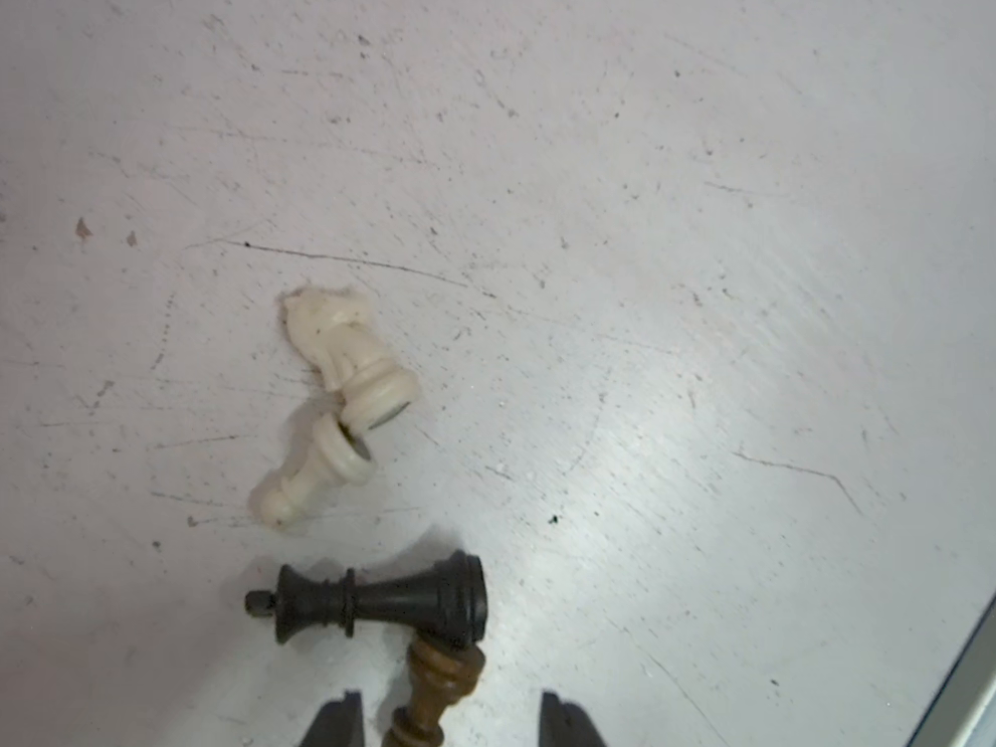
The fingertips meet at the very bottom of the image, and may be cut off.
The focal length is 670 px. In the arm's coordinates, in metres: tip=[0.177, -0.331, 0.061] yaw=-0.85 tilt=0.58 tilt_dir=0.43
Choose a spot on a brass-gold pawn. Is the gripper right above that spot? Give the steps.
Brass-gold pawn: pixel (445, 669)
Going straight down, the gripper lands at: (408, 648)
Error right in the picture ~ 0.007 m
Error up in the picture ~ -0.002 m
Picture right, in the arm's axes = (cos(yaw), sin(yaw)) = (cos(-0.85), sin(-0.85)) = (0.660, -0.751)
Picture up, in the arm's axes = (-sin(yaw), cos(yaw)) = (0.751, 0.660)
Move = error right * picture right + error up * picture up = 0.007 * (0.660, -0.751) + (-0.002) * (0.751, 0.660) = (0.003, -0.007) m
Target = tip + move = (0.177, -0.331) + (0.003, -0.007) = (0.180, -0.338) m
Length of the move = sqrt(0.003**2 + (-0.007)**2) = 0.008 m
Lined up (within 0.02 m)? 0.008 < 0.02, so yes
